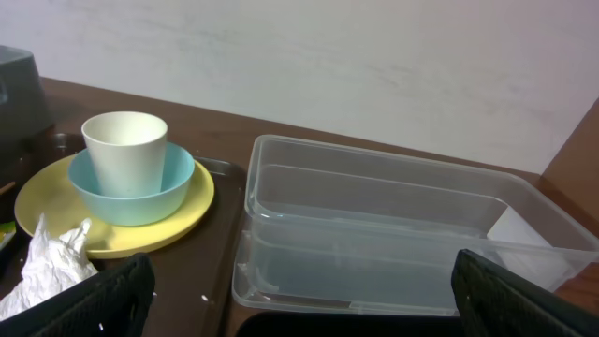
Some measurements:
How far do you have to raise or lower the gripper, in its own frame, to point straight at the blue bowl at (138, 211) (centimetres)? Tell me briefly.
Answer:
Move 8.8 cm down.
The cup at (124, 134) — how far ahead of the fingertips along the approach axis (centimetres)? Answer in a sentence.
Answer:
The forward offset of the cup at (124, 134) from the gripper's fingertips along the gripper's axis is 22.8 cm.
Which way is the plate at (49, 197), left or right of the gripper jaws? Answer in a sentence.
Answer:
Compared with the jaws, the plate at (49, 197) is off to the left.
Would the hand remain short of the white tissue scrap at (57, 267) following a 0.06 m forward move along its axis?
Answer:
Yes.
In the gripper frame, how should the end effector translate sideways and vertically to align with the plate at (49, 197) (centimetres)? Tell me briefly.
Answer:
Shift 25.3 cm left and 8.3 cm down.
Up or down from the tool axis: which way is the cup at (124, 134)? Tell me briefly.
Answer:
It's down in the gripper's frame.
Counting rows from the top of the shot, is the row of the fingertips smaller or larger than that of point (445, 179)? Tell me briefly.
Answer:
The row number is larger for the fingertips.
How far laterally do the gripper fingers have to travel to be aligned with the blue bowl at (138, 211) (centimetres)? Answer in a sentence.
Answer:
The left/right gap between the gripper fingers and the blue bowl at (138, 211) measures 15.4 cm left.
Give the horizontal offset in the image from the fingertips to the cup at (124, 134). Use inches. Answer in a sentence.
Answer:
The sideways correction needed to align the end effector with the cup at (124, 134) is 7.2 in left.
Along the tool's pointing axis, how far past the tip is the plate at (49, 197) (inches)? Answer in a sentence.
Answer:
To be level with the plate at (49, 197), the gripper must still advance 7.6 in.
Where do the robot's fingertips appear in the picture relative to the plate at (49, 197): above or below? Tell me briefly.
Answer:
In the picture, the robot's fingertips are below the plate at (49, 197).
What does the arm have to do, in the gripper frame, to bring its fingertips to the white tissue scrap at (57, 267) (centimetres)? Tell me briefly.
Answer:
You'd move 17.5 cm left, 8.6 cm down and 9.6 cm forward.
